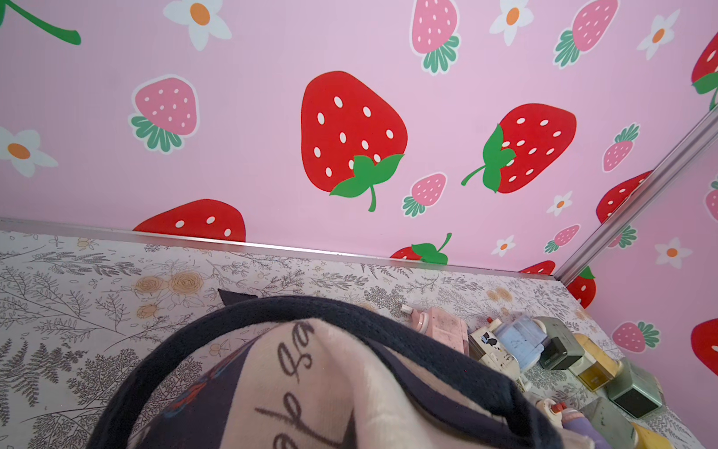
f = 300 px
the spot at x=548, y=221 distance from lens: 25.6 inches
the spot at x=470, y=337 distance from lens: 17.5 inches
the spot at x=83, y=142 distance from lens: 15.2 inches
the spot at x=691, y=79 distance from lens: 19.8 inches
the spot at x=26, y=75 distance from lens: 13.4 inches
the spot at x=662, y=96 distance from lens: 20.2 inches
